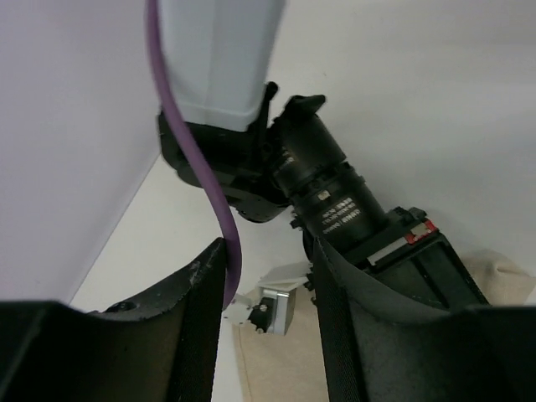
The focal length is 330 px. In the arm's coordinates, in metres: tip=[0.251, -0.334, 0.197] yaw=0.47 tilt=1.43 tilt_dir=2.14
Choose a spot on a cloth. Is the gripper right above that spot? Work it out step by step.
Cloth: pixel (280, 368)
Going straight down, the gripper lands at: (391, 311)
Gap right in the picture ≈ -0.116 m
Gap up in the picture ≈ -0.040 m
Picture right, in the arm's axes = (cos(yaw), sin(yaw)) = (cos(0.47), sin(0.47)) = (0.892, 0.453)
Picture up, in the arm's axes = (-sin(yaw), cos(yaw)) = (-0.453, 0.892)
Move = gap right × picture right + gap up × picture up = -0.116 × (0.892, 0.453) + (-0.040) × (-0.453, 0.892) = (-0.085, -0.088) m
Goal = tip + move = (0.251, -0.334) + (-0.085, -0.088) = (0.166, -0.422) m
Length of the move = √((-0.085)² + (-0.088)²) = 0.122 m
Lined up (within 0.02 m)? 0.122 ≥ 0.02, so no
